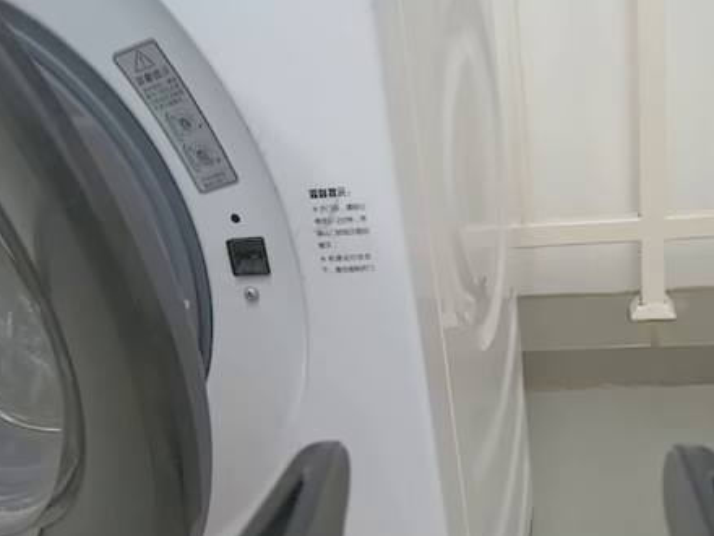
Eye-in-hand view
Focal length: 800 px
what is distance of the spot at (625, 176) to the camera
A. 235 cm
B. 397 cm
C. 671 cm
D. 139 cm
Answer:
D.
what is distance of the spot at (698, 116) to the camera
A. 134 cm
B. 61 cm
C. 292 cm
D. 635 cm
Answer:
A.
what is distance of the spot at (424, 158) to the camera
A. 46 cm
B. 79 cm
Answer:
A.
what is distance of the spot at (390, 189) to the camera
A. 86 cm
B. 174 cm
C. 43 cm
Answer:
C.
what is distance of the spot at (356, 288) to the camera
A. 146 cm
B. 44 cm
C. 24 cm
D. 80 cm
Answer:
B.
